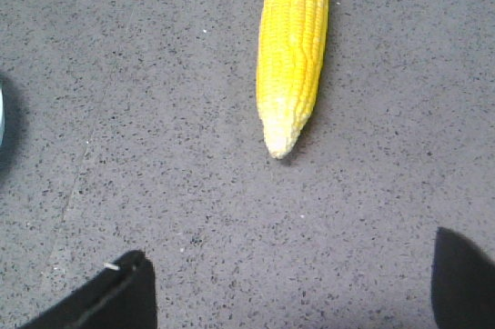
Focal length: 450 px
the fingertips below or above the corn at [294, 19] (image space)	below
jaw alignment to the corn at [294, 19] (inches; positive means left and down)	[+0, -2]
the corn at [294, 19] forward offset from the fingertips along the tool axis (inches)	9
